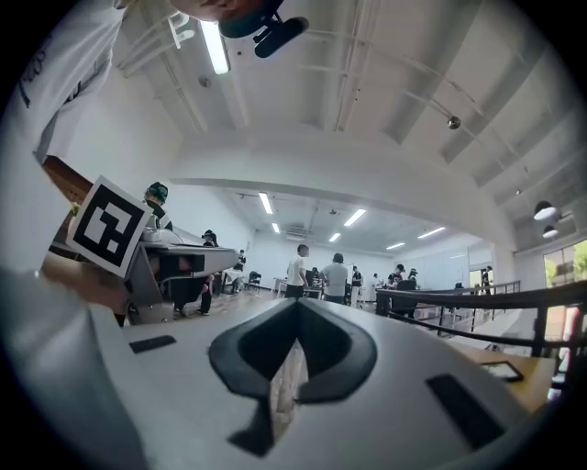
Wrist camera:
(1) Let me know the depth of point x=223, y=192. Roughly is fine. Write numbers in words.
Solution: three hundred sixty-three centimetres
(2) What's the distance to point x=277, y=121 from the camera position? Roughly is fine. Write numbers in words.
Solution: two hundred four centimetres
(3) Would you say point x=296, y=134 lies more than 400 centimetres from where the camera is? Return a boolean.
Solution: false
(4) Where along the depth axis is point x=361, y=178, counting from the camera? Roughly is fine. Write numbers in words.
Solution: one hundred seventy-three centimetres
(5) please estimate depth for point x=330, y=128
Roughly is fine. Write numbers in words.
Solution: one hundred ninety-five centimetres
(6) When you look at this picture and think about how far things are from the camera, which would you say is nearer, point x=282, y=262 or point x=227, y=134?
Solution: point x=227, y=134
